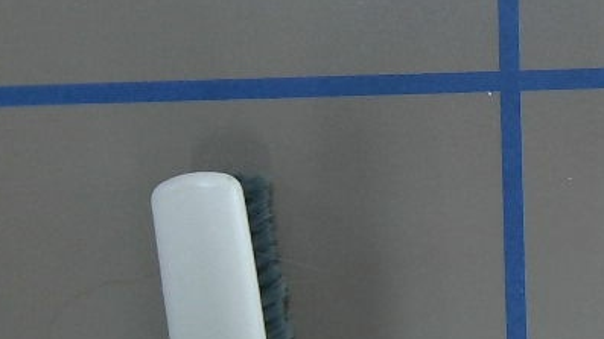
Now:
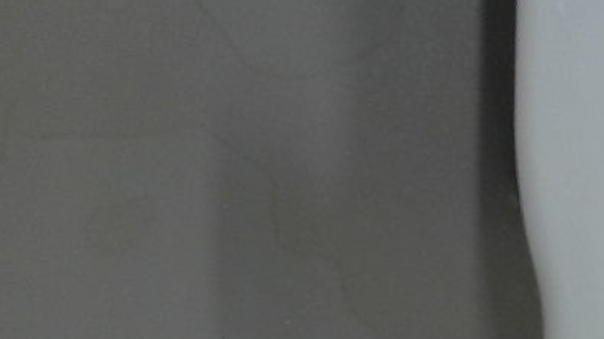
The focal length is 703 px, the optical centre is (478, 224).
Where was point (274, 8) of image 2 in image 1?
out of view
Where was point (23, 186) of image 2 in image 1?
out of view
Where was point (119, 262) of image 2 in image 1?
out of view
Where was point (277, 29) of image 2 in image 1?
out of view
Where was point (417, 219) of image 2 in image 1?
out of view
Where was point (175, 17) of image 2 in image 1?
out of view
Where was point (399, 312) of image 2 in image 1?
out of view
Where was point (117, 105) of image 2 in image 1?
out of view
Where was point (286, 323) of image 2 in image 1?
out of view
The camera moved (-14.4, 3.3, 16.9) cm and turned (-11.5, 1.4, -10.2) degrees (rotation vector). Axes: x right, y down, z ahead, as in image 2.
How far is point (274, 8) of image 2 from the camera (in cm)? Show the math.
In image 1: out of view, so can't triangulate
Depth by eye ≈ 17.3 cm
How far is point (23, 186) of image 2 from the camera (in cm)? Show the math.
In image 1: out of view, so can't triangulate
Depth by eye ≈ 18.2 cm
